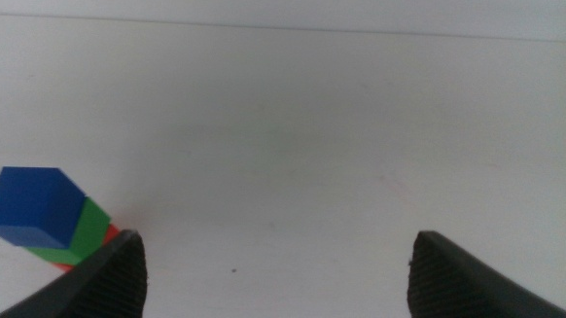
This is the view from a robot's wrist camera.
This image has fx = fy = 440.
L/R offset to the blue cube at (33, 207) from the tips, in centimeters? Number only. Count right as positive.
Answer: -17.6
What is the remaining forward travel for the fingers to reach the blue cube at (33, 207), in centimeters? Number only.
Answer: 19.8
